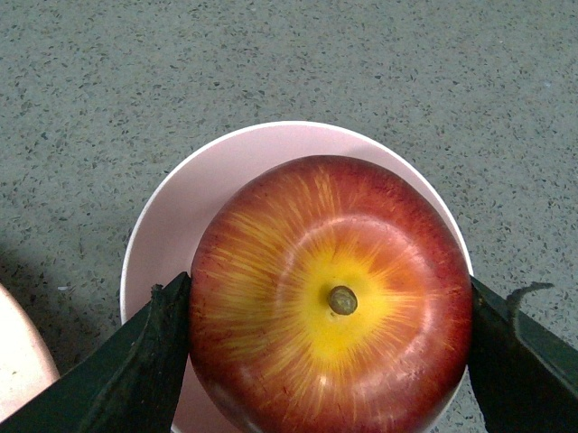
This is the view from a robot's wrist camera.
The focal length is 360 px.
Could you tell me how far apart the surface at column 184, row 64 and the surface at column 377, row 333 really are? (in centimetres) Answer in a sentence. The real-world distance between the surface at column 184, row 64 and the surface at column 377, row 333 is approximately 17.7 cm.
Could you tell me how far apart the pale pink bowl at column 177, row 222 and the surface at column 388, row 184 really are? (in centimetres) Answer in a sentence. The real-world distance between the pale pink bowl at column 177, row 222 and the surface at column 388, row 184 is approximately 7.6 cm.
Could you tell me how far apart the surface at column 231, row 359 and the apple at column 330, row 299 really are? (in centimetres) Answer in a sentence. The real-world distance between the surface at column 231, row 359 and the apple at column 330, row 299 is approximately 2.5 cm.
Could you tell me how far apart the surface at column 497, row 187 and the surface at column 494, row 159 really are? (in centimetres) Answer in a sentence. The real-world distance between the surface at column 497, row 187 and the surface at column 494, row 159 is approximately 1.8 cm.
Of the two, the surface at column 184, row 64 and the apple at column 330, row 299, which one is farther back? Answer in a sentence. Comparing how far the surface at column 184, row 64 and the apple at column 330, row 299 are from the camera, the farther is the surface at column 184, row 64.
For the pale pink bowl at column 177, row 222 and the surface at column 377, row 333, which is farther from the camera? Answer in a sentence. Of the pale pink bowl at column 177, row 222 and the surface at column 377, row 333, the one farther from the camera is the pale pink bowl at column 177, row 222.
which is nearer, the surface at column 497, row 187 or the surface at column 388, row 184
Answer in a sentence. Looking at the surface at column 497, row 187 and the surface at column 388, row 184, what sits nearer the lens is the surface at column 388, row 184.
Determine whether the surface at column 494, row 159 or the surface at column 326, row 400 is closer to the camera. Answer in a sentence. Looking at the surface at column 494, row 159 and the surface at column 326, row 400, what sits nearer the lens is the surface at column 326, row 400.
